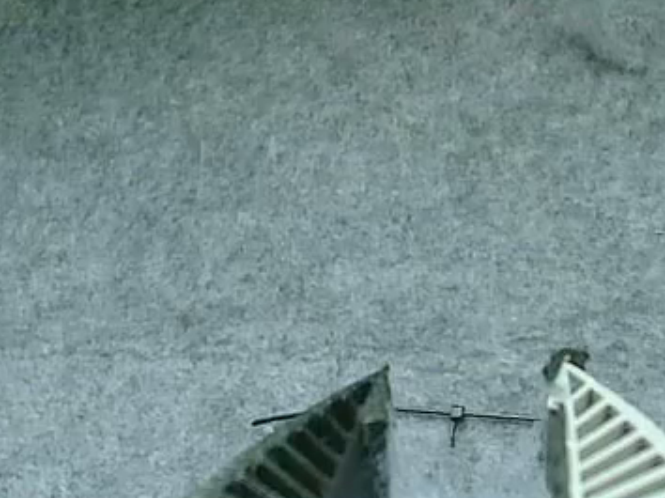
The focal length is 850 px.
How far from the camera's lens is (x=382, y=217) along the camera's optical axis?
1.029ft

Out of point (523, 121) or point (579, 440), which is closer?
point (579, 440)

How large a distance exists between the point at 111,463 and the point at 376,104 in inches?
6.72

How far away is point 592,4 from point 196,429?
214 millimetres

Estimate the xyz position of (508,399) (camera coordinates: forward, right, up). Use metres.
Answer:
(0.282, 0.059, -0.051)

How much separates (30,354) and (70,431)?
38 mm

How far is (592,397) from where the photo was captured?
0.121 meters

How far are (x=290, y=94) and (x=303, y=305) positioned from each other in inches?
3.34

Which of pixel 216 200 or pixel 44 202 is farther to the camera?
pixel 44 202

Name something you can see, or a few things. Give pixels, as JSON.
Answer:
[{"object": "thin black tie", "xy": [453, 416]}]

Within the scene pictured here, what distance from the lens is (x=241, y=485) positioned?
10.7 cm

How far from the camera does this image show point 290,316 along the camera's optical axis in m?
0.319

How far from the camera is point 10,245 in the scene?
0.373 meters

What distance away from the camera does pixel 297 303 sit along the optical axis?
0.319 metres

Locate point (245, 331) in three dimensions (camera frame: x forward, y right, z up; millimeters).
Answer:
(324, -33, -31)

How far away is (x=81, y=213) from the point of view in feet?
1.193

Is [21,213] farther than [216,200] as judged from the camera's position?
Yes

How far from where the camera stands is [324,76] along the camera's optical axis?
33.6cm
